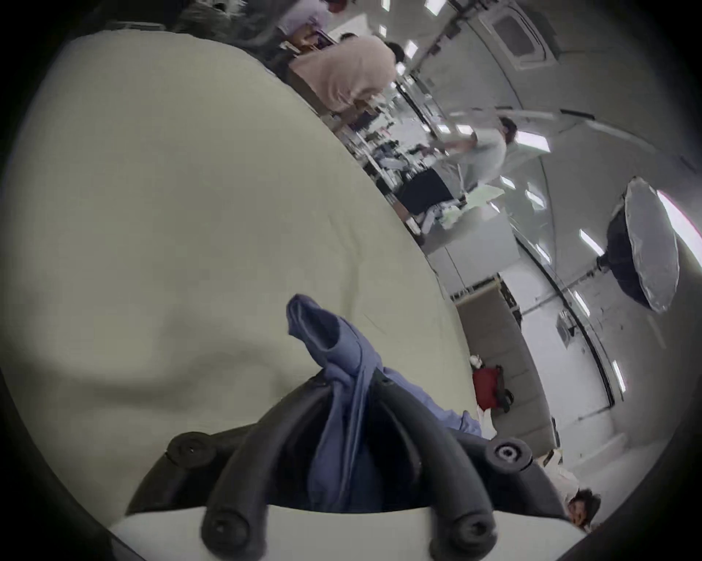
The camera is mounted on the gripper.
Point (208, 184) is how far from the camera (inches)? 5.8 inches
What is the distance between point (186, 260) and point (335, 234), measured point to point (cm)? 22.7 centimetres
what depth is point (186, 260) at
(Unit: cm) 11.1 centimetres
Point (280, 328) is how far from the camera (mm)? 155 millimetres
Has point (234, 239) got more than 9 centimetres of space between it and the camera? Yes
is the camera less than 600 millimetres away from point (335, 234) Yes
